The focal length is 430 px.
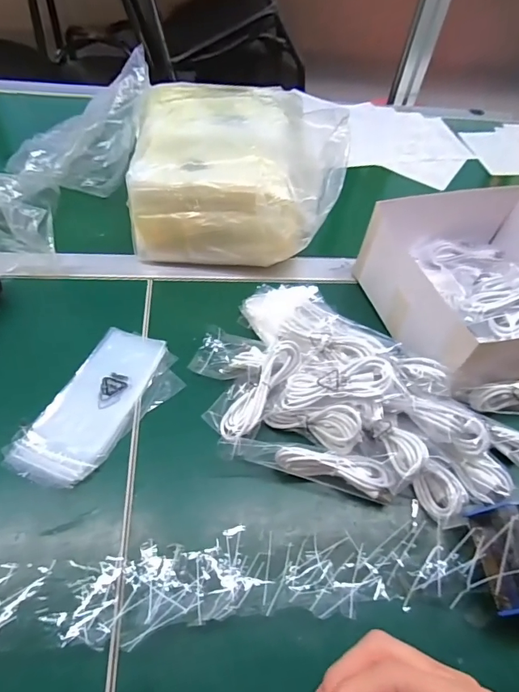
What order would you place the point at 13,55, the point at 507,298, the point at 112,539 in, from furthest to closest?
the point at 13,55
the point at 507,298
the point at 112,539

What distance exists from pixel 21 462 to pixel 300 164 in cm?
41.6

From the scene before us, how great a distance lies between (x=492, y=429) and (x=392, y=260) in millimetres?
192

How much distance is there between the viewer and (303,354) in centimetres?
40.5

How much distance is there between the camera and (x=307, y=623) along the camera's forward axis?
28.8 cm

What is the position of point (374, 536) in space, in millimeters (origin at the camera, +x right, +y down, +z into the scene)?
(95, 159, 342)

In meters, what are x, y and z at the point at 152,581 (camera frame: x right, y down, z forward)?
(-0.081, 0.179, 0.307)

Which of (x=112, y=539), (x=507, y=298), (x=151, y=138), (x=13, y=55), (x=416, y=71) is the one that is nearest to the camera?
(x=112, y=539)

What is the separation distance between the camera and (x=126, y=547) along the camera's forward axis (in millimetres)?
321

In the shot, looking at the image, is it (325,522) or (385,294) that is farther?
(385,294)

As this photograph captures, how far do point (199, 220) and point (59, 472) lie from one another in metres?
0.293

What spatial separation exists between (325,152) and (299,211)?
6.9 cm

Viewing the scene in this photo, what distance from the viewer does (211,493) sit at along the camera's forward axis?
0.358 meters

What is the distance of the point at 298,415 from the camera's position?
0.376 m

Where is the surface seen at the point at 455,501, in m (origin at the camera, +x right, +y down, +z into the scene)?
(0.161, 0.129, 0.343)

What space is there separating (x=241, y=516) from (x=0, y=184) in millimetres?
436

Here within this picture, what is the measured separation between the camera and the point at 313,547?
1.082 ft

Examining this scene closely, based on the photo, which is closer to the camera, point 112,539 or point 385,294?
point 112,539

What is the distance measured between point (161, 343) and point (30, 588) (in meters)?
0.245

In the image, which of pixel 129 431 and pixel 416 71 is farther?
pixel 416 71

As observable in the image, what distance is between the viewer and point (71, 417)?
15.50 inches

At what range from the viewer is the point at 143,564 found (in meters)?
0.314

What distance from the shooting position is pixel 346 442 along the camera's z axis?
359 mm
